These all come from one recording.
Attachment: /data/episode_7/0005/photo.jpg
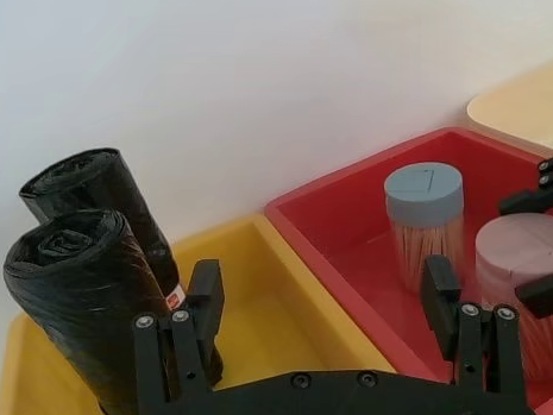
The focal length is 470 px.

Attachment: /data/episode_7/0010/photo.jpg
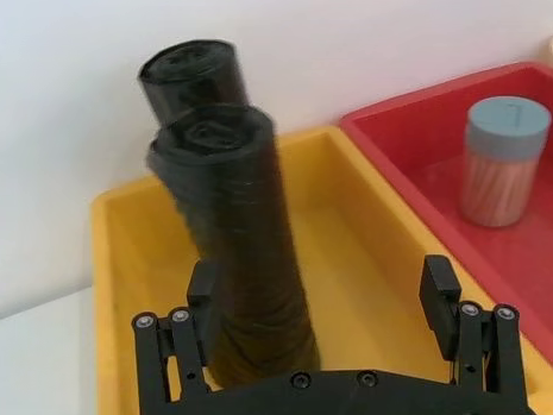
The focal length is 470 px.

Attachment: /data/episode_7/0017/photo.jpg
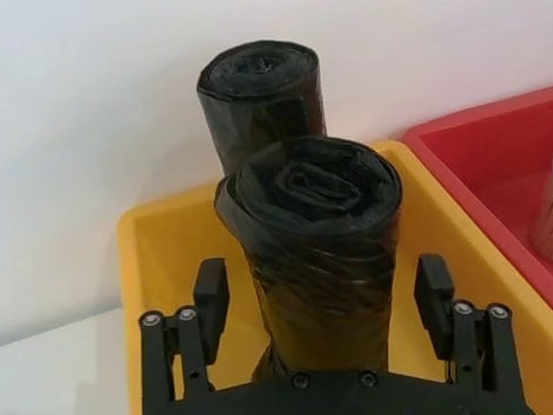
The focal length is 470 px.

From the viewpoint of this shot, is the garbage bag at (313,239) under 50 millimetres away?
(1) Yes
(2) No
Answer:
2
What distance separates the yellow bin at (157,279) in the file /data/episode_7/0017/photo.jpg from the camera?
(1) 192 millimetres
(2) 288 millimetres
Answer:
2
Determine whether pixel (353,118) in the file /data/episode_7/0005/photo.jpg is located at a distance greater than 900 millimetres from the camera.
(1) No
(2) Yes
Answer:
1
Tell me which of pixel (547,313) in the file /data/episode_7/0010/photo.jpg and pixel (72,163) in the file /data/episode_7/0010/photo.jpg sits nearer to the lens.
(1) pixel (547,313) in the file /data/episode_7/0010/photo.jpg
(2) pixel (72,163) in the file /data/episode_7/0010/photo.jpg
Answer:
1
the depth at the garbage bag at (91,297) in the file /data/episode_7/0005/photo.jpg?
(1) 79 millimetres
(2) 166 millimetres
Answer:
2
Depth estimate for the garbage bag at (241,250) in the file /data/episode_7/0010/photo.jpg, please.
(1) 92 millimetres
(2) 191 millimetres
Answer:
2
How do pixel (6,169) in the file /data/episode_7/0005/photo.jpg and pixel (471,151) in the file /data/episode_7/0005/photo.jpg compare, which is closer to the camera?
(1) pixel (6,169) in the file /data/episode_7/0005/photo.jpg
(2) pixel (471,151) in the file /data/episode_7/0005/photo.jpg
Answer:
1
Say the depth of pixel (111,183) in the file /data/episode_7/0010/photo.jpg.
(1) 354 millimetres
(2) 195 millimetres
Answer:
1
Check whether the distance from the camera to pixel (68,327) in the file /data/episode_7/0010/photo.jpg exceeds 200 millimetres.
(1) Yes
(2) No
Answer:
1
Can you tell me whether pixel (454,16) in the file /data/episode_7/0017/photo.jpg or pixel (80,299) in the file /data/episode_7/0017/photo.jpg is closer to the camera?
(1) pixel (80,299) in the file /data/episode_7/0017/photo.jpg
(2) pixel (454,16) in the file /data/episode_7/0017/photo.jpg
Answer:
2
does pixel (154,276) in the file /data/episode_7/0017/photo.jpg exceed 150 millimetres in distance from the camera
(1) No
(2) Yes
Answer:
2
